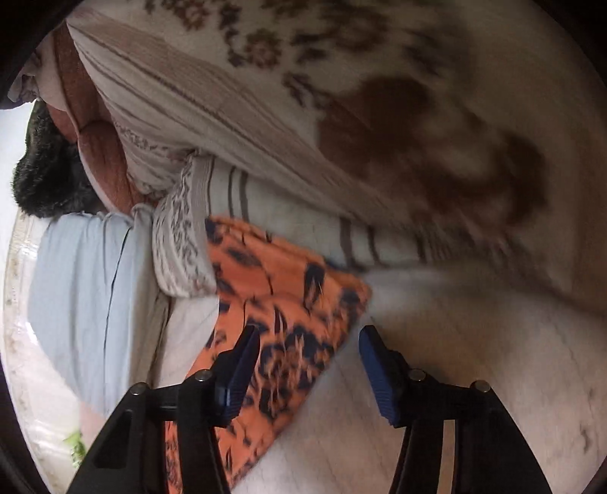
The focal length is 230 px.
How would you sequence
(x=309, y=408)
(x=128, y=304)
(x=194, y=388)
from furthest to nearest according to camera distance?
1. (x=128, y=304)
2. (x=309, y=408)
3. (x=194, y=388)

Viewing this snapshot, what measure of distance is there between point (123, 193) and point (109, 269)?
142 millimetres

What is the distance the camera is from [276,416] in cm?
10.9

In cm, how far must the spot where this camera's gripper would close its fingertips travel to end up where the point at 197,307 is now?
13.3

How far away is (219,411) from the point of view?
0.06 meters

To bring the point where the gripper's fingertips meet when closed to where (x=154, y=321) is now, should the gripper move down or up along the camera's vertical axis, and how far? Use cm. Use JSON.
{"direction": "down", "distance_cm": 4.7}

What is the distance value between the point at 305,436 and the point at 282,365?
0.136 ft

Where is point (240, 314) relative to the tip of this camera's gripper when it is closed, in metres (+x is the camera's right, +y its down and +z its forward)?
(-0.045, -0.005, 0.019)

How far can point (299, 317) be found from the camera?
121mm

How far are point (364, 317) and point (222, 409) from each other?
74 mm

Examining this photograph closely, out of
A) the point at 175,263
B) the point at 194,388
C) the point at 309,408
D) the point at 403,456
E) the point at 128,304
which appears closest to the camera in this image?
the point at 403,456

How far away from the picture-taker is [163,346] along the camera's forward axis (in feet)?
0.83

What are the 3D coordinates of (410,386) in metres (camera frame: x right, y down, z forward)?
(0.035, 0.040, 0.066)

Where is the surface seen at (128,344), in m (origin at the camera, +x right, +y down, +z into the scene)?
(-0.262, 0.114, 0.253)

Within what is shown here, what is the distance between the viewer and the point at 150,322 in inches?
12.22

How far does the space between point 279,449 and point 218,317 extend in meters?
0.10

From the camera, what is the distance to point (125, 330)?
256 millimetres

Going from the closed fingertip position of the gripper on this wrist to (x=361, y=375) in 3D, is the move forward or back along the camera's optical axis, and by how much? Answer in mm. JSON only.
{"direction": "back", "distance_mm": 34}

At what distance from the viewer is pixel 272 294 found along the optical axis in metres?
0.14

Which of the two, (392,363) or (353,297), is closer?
(392,363)

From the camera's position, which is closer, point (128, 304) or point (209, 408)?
point (209, 408)

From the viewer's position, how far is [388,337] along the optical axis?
0.10 m

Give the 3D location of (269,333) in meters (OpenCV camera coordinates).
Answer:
(-0.021, 0.038, 0.128)

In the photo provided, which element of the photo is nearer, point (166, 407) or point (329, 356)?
point (166, 407)

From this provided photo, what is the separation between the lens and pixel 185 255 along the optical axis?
0.18 metres

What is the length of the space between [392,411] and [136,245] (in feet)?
1.17

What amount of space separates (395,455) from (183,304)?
0.802 feet
